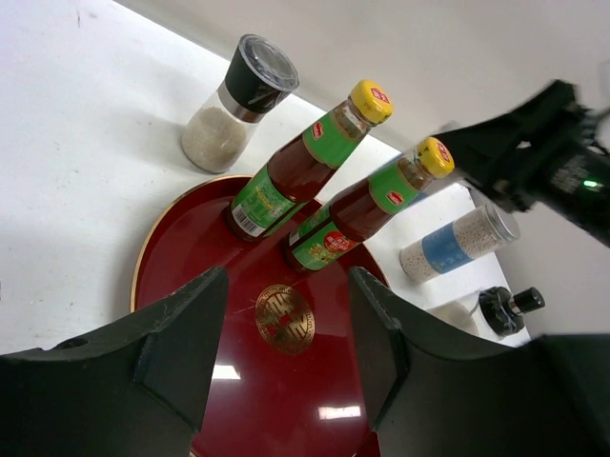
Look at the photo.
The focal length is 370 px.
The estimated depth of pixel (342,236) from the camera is 35 centimeters.
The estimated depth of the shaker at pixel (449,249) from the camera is 49 centimeters.
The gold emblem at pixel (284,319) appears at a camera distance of 36 centimeters.
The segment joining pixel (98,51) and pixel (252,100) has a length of 19 centimeters.
